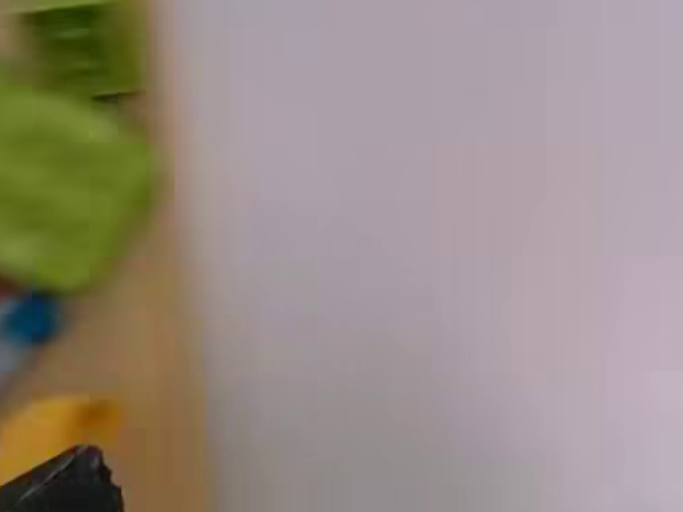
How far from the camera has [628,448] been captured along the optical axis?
223mm

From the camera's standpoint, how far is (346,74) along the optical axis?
0.25 metres

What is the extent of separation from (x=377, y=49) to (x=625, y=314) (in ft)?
0.43

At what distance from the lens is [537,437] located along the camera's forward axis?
0.743 ft

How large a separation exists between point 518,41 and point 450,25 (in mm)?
26

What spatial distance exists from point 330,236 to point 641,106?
123mm

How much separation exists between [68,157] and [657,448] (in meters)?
0.21

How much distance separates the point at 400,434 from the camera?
0.758ft

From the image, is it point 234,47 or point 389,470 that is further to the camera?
point 234,47

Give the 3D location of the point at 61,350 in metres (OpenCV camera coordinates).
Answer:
(-0.090, 0.031, 0.243)

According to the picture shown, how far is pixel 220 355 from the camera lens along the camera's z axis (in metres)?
0.24

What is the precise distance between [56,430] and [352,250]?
0.337 feet

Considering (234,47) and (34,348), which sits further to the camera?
(234,47)

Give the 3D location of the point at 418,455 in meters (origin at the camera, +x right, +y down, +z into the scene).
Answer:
(0.026, 0.066, 0.229)

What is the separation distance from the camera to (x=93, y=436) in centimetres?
22.4

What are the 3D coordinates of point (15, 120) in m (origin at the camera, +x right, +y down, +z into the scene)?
(-0.099, -0.042, 0.228)

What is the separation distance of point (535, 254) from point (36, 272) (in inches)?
6.30

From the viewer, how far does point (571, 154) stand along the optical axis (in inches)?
9.51

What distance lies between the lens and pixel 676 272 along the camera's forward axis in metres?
0.23

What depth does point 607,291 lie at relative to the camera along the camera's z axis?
0.23 metres
